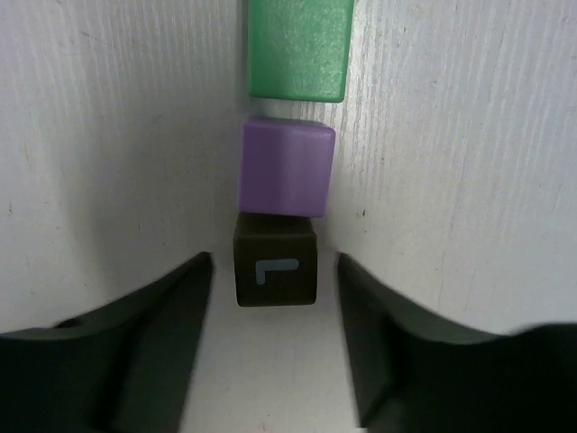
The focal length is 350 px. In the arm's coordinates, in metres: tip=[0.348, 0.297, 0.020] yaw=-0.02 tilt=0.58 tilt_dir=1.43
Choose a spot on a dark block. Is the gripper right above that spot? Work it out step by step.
Dark block: at (275, 245)
Where the gripper would land: (273, 261)
Error right in the image ≈ 0.000 m
Error up in the image ≈ 0.016 m
Image right, in the arm's axes = (cos(yaw), sin(yaw)) = (cos(-0.02), sin(-0.02)) = (1.000, -0.020)
Image up, in the arm's axes = (-sin(yaw), cos(yaw)) = (0.020, 1.000)
Move = error right × image right + error up × image up = 0.000 × (1.000, -0.020) + 0.016 × (0.020, 1.000) = (0.000, 0.016) m
Target = tip + move = (0.348, 0.297) + (0.000, 0.016) = (0.348, 0.313) m
Distance to move = √(0.000² + 0.016²) = 0.016 m
Lined up (within 0.02 m)? 0.016 < 0.02, so yes
